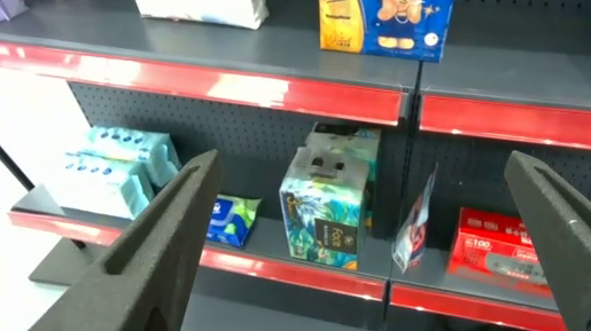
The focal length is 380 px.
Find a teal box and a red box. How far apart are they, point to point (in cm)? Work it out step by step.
Teal box: pixel (324, 182), depth ≈ 61.5 cm
Red box: pixel (492, 249), depth ≈ 64.3 cm
Offset across the image ≈ 30.8 cm
Depth offset = 64.3 - 61.5 = 2.8 cm
Total distance = √(offset across the image² + depth offset²) = √(30.8² + 2.8²) = 30.9 cm
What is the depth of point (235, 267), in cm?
73.9
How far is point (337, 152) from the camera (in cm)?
66.8
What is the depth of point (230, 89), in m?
0.48
